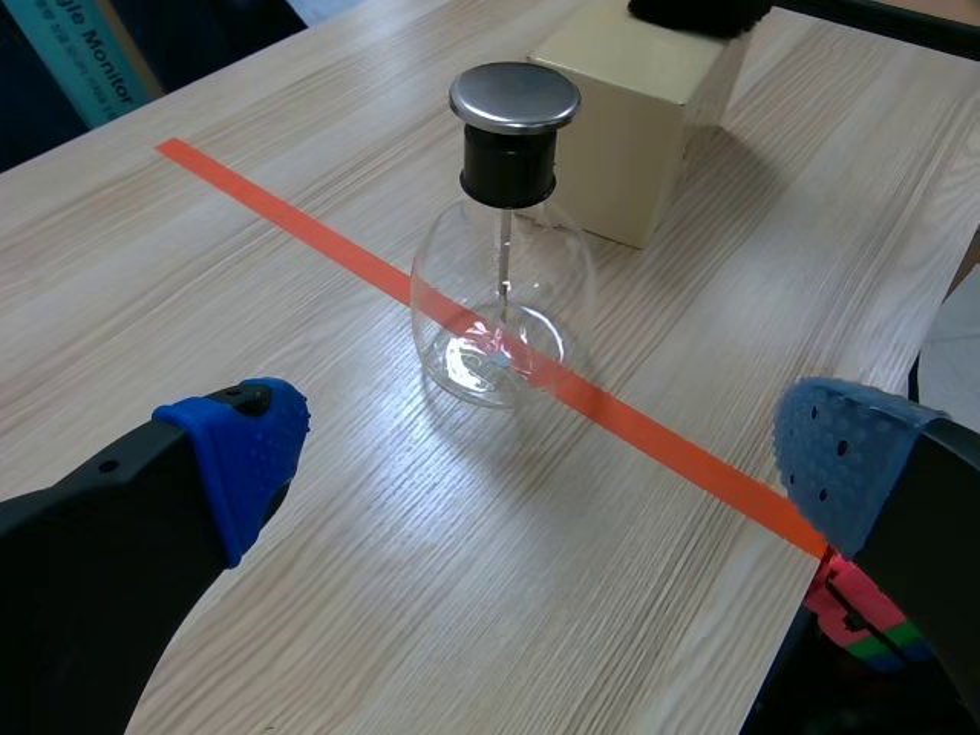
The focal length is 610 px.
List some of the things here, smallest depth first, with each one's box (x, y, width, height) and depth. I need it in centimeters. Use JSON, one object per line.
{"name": "clear glass jar", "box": [412, 198, 184, 209], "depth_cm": 27.5}
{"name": "orange tape strip", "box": [158, 139, 669, 420], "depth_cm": 29.4}
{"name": "beige box", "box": [530, 0, 219, 248], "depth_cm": 32.0}

